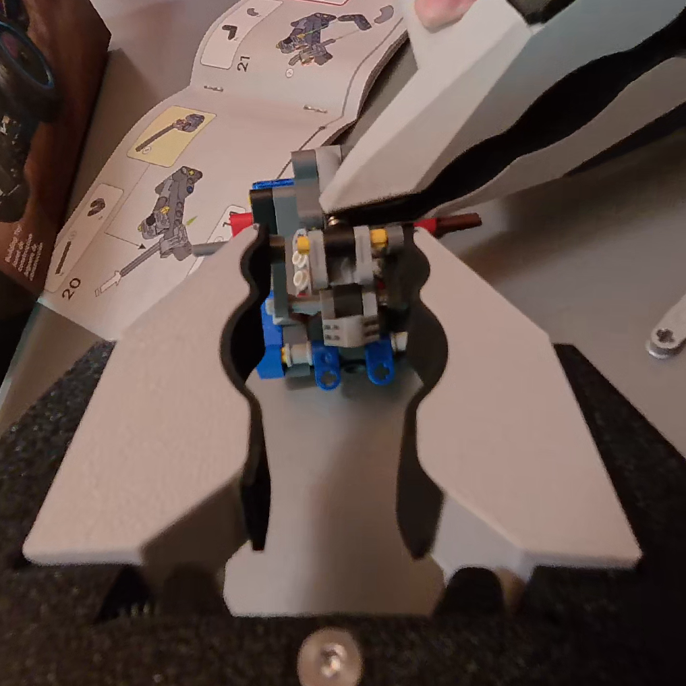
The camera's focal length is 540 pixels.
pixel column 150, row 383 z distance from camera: 8.7 centimeters
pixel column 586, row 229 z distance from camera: 18.3 centimeters
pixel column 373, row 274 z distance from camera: 14.3 centimeters
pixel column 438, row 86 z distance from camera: 11.5 centimeters
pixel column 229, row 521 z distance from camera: 7.2 centimeters
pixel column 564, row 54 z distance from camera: 11.2 centimeters
